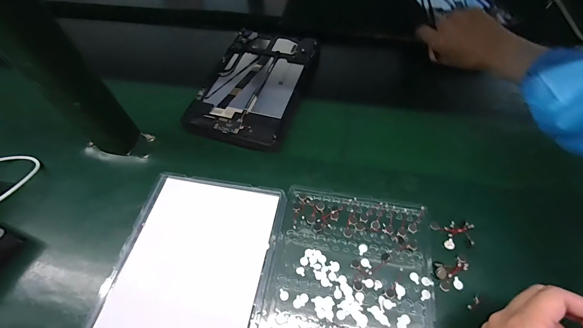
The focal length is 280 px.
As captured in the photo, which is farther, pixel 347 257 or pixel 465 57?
pixel 465 57

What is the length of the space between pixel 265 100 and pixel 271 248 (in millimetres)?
226

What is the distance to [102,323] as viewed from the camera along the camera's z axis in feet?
0.92

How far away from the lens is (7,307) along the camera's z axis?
300mm

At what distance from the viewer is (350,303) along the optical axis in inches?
11.41

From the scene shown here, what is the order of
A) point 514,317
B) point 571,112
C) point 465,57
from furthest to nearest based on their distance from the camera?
point 465,57 → point 571,112 → point 514,317

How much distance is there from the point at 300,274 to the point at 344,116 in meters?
0.24

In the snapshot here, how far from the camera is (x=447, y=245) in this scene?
317 mm

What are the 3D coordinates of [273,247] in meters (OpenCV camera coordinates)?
(-0.020, 0.094, 0.316)

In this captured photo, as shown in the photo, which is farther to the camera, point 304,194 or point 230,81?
point 230,81

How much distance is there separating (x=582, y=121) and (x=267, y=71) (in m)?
0.40

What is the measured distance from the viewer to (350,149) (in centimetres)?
40.8

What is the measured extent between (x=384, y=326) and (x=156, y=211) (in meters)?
0.29

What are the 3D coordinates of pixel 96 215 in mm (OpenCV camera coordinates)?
(-244, 64, 351)

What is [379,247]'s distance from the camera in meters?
0.32

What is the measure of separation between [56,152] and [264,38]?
1.237ft

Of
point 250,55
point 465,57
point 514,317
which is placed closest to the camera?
point 514,317

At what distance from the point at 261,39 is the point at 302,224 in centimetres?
35.9

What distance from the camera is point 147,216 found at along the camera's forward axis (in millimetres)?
340

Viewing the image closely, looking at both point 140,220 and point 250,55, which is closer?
point 140,220

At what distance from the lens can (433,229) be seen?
330 millimetres

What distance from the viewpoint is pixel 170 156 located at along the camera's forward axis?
0.40 m

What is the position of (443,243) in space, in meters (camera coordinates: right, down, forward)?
(0.172, 0.090, 0.320)
